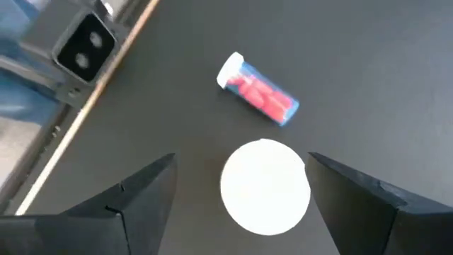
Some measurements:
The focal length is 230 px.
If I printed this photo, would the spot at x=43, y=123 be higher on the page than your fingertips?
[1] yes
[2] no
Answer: 1
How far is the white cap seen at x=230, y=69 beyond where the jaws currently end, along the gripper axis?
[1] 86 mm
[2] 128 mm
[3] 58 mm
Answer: 1
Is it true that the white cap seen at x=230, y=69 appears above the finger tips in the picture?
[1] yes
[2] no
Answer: 1
